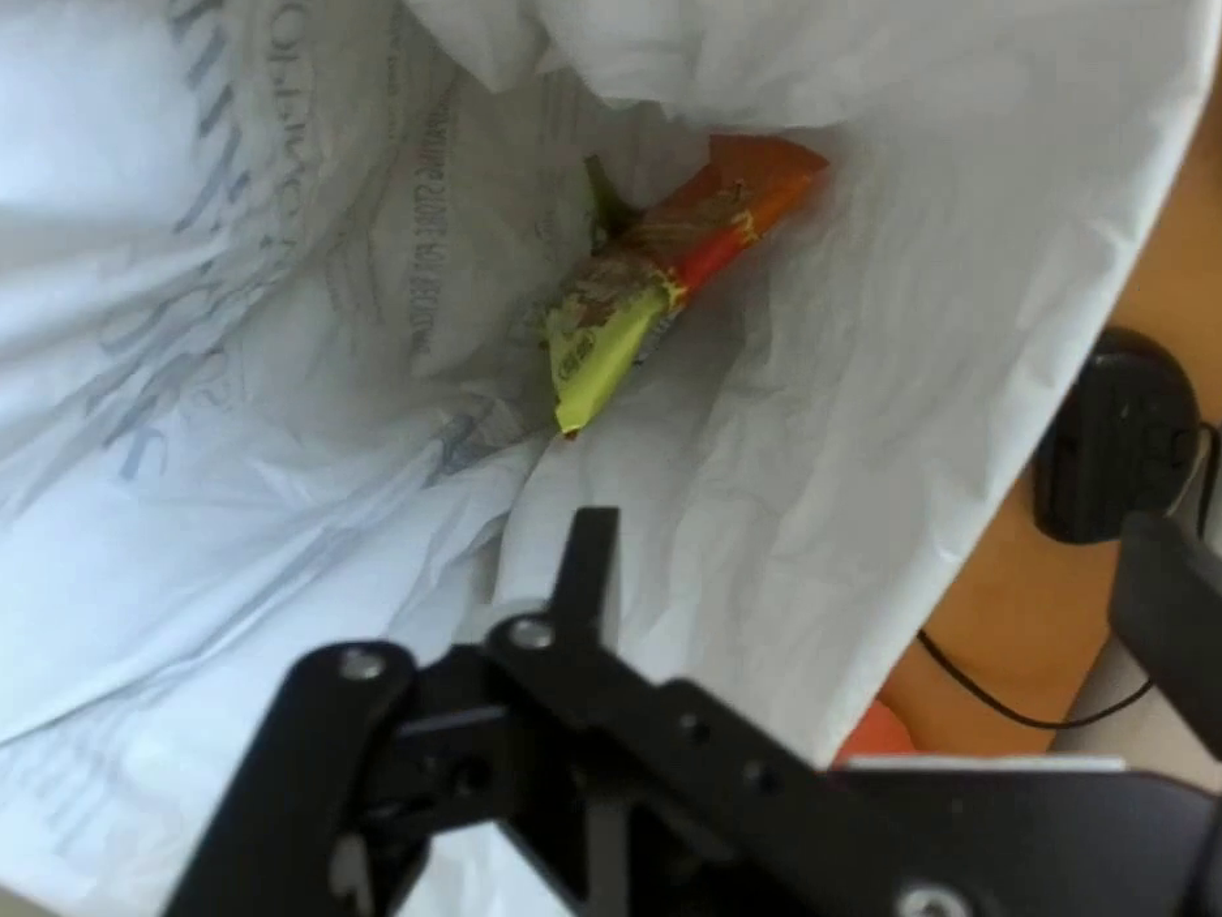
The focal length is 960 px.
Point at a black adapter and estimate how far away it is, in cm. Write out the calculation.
Location: (1118, 435)
Endpoints: (1070, 544), (1174, 356)
Apparent size = √((1174 − 1070)² + (544 − 356)²) = 215 px
Real size ≈ 9.7 cm
Depth = focal length × real size / apparent size = 960 × 9.7 / 215 = 43.3 cm
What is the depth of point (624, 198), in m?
0.387
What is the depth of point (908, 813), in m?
0.089
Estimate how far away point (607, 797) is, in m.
0.094
